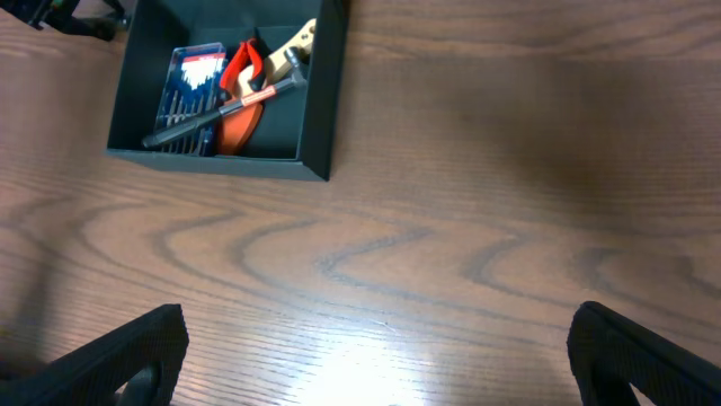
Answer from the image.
How far is the black handle at (x=174, y=133) beyond where the jaws currently end, along the gripper axis? Roughly is fine. 277 mm
From the wrist camera view, is the black handle at (x=174, y=133) on the gripper's left side? True or false? True
